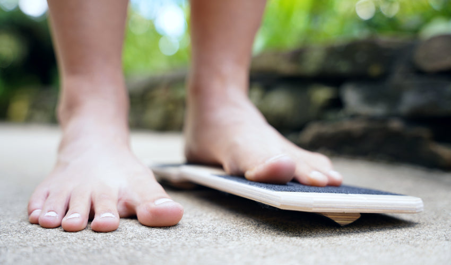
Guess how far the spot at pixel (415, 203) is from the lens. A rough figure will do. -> 319 millimetres.
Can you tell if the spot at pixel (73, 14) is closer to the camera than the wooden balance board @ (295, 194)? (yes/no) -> No.
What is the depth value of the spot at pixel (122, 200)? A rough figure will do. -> 338 millimetres.
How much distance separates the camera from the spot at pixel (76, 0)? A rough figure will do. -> 389 millimetres.
